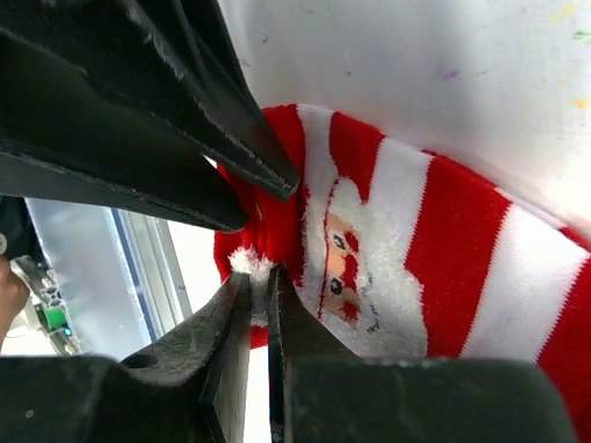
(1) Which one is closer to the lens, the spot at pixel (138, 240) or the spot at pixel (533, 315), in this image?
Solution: The spot at pixel (533, 315).
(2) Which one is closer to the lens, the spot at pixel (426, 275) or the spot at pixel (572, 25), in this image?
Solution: The spot at pixel (572, 25).
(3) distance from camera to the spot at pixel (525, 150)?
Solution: 91 mm.
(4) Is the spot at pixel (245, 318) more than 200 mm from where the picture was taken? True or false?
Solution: False.
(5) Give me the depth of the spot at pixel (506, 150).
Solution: 94 mm.
